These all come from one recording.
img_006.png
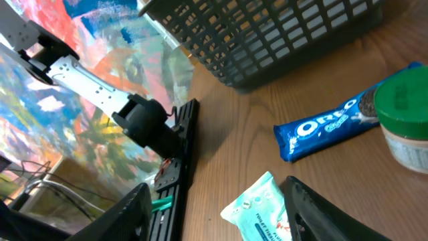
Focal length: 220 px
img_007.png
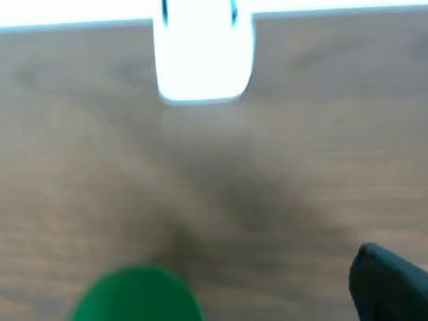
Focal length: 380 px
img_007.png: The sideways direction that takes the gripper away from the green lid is right.
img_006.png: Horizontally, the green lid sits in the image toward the right.
